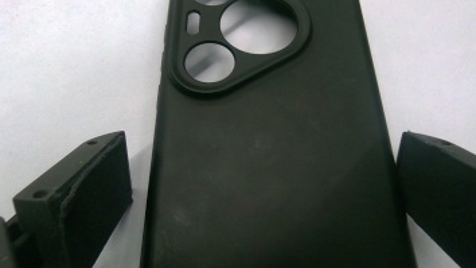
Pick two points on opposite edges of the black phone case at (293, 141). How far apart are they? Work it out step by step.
Real size: about 7.5 cm
Endpoints: (155, 141), (389, 141)
Size in pixels = 389 - 155 = 234 px
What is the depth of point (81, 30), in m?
0.13
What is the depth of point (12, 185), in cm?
10.0
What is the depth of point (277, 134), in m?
0.10
